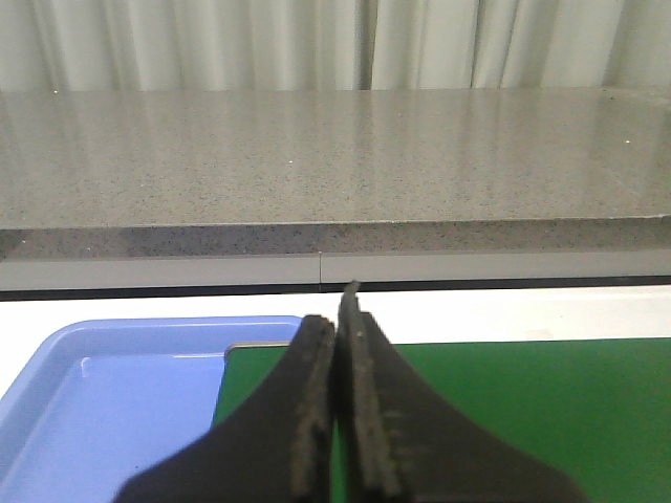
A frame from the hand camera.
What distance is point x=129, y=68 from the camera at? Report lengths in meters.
Estimated at 1.098 m.
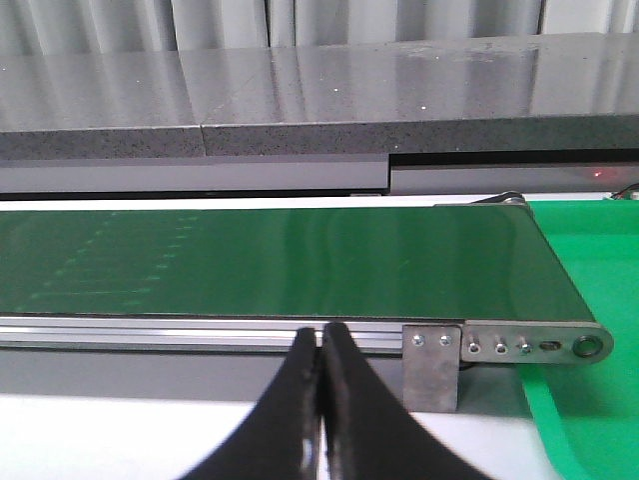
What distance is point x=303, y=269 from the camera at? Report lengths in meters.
Estimated at 0.342 m.
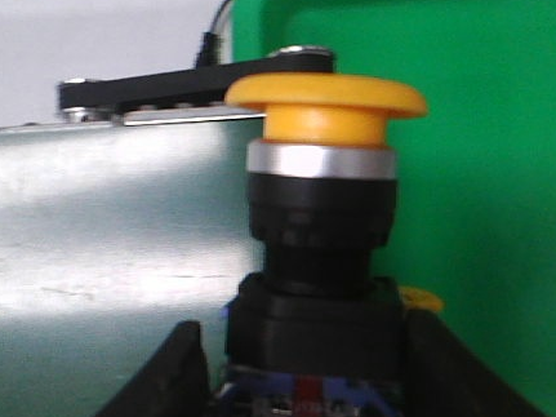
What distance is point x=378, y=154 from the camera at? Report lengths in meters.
Estimated at 0.106 m.
